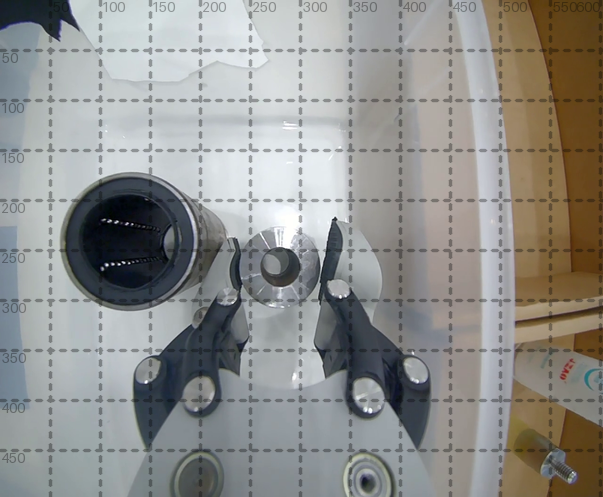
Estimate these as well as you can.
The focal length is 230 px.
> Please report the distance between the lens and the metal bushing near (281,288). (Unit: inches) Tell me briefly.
4.0 inches from the camera.
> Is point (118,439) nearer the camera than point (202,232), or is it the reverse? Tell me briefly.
Point (202,232), I think.
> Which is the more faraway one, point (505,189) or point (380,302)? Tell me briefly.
The farther one is point (380,302).
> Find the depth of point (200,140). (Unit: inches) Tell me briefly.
I'd say 6.0 inches.
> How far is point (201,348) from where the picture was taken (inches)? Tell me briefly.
Depth: 2.7 inches.
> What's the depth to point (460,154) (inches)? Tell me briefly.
Depth: 2.9 inches.
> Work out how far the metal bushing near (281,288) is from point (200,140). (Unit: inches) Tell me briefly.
4.7 inches or so.
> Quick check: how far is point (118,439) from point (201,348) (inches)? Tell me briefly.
6.1 inches
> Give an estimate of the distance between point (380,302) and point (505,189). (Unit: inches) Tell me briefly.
3.4 inches
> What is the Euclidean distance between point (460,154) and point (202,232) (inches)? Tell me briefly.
approx 3.9 inches
